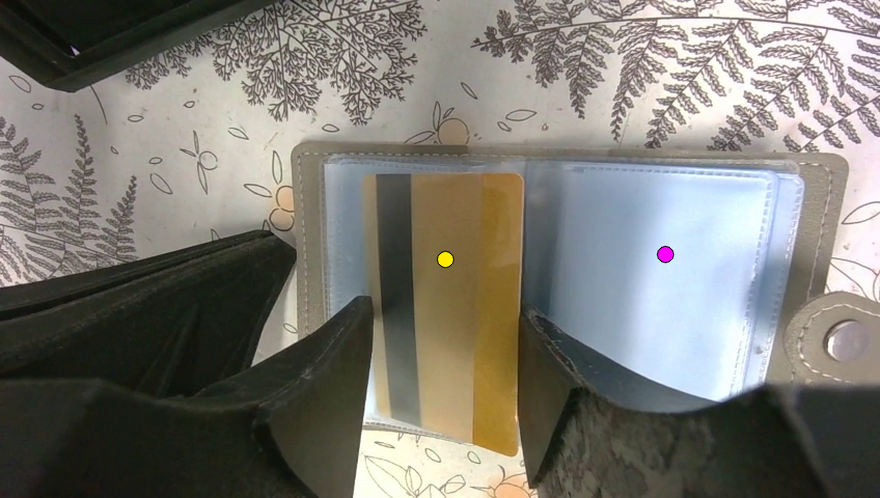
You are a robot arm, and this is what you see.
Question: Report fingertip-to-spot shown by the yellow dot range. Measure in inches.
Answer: 0.9 inches

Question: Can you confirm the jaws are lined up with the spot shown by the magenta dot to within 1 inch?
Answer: nope

